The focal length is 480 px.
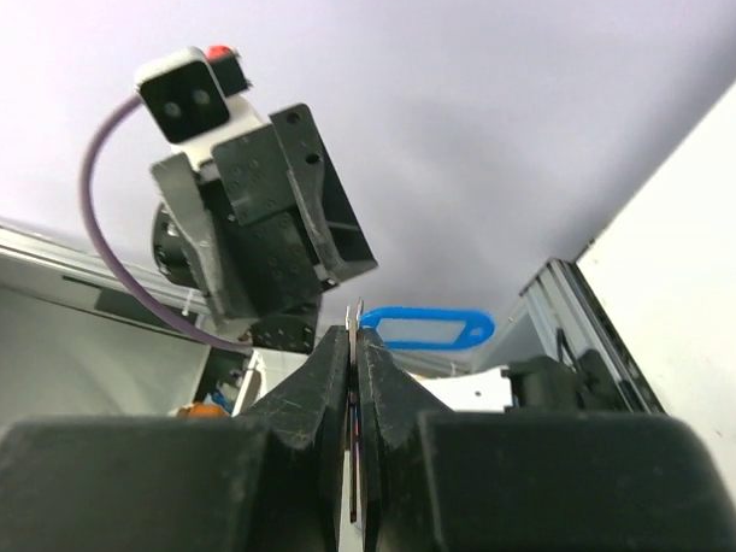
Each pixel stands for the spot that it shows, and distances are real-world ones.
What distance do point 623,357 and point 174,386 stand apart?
2.784 metres

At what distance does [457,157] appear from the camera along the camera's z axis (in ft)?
2.177

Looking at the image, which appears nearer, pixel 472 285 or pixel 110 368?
pixel 472 285

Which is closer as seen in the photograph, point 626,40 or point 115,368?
point 626,40

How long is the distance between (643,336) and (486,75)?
377mm

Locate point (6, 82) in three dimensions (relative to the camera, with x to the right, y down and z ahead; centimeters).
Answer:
(-45.9, -24.5, 58.8)

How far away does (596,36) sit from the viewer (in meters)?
0.569

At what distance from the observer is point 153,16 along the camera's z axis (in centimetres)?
54.2

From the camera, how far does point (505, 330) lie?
33.67 inches

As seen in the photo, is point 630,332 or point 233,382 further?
point 233,382

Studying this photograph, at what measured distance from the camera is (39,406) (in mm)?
2463

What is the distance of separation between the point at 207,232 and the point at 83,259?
631 mm

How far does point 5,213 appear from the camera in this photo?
0.711 meters

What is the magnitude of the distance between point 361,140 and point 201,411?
7.158ft

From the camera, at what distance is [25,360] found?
262.2 centimetres

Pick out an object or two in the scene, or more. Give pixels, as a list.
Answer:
- keyring (354,316)

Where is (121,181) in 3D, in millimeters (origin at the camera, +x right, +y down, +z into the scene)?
(-354, -136, 671)

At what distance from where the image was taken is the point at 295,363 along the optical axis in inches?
17.62
